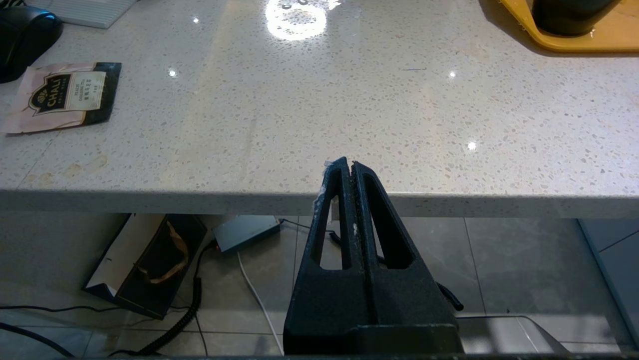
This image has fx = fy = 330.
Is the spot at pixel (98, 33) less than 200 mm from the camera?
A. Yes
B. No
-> B. No
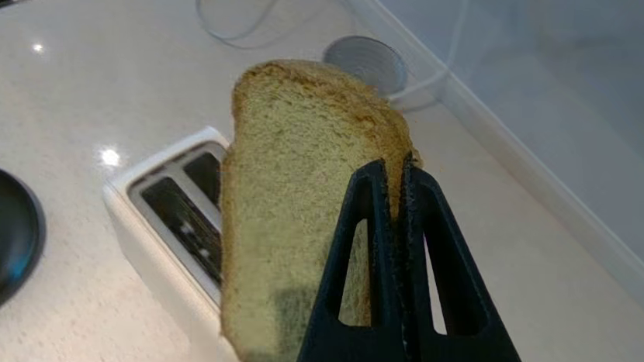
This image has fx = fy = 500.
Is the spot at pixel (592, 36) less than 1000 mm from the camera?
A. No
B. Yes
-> B. Yes
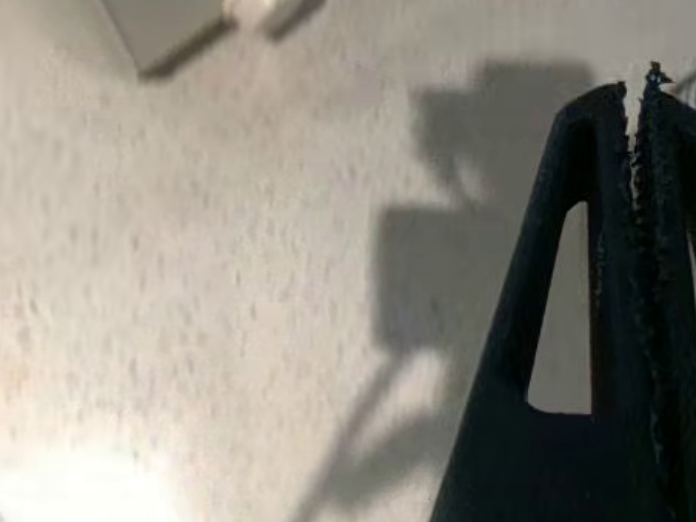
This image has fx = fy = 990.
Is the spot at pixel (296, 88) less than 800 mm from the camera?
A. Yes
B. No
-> A. Yes
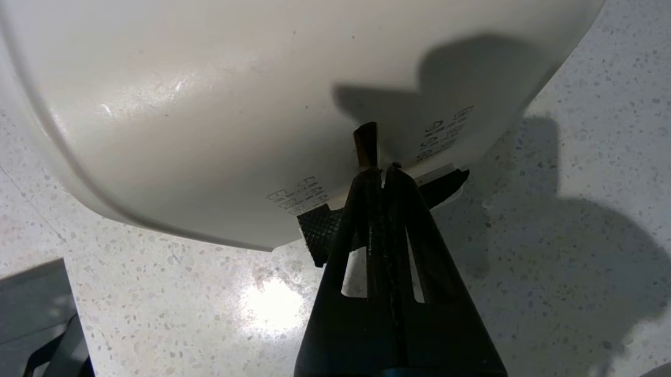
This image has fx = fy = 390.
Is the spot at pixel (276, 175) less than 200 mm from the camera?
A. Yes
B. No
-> A. Yes
